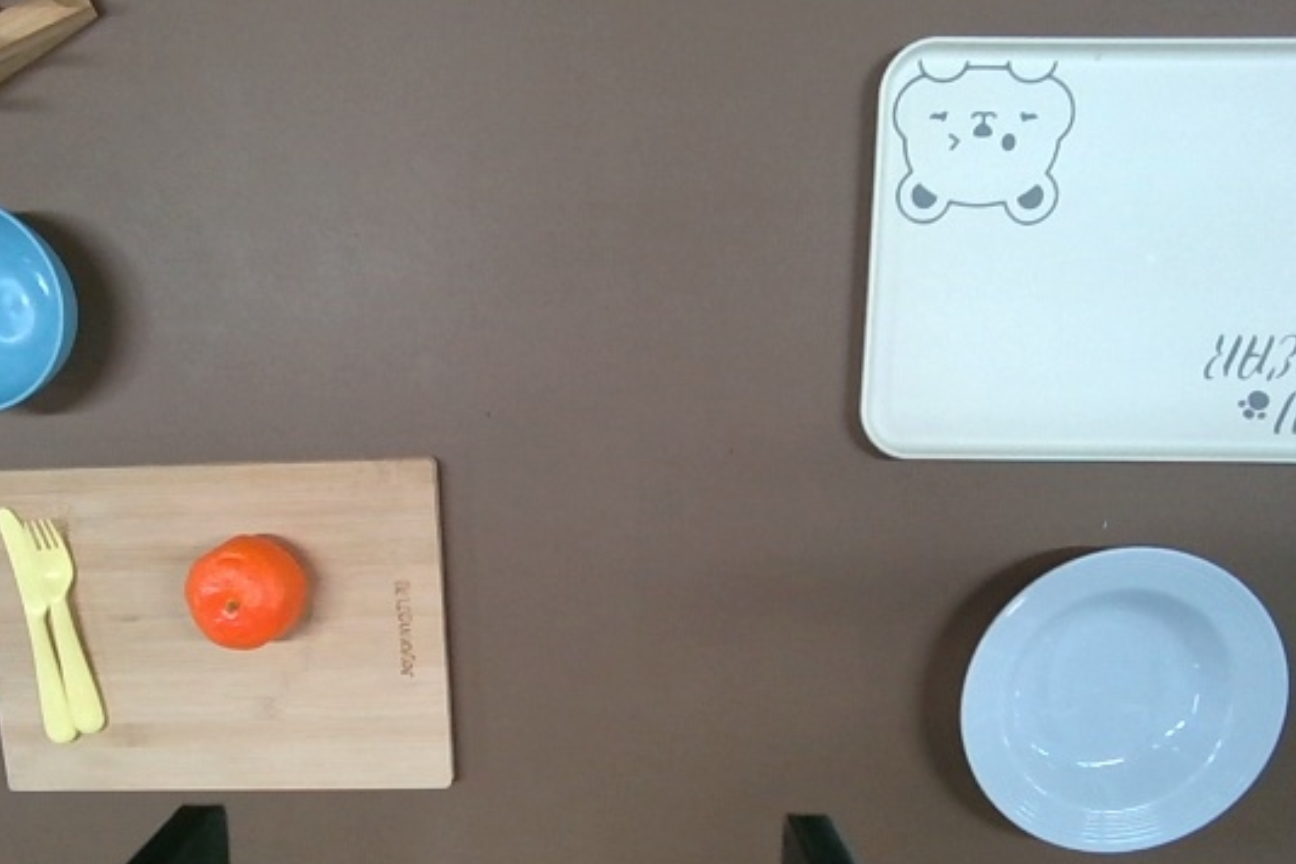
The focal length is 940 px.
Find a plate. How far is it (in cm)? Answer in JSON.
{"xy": [1124, 700], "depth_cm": 66.7}
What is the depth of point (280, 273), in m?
0.632
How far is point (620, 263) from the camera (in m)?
0.626
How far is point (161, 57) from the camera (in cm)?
60.8
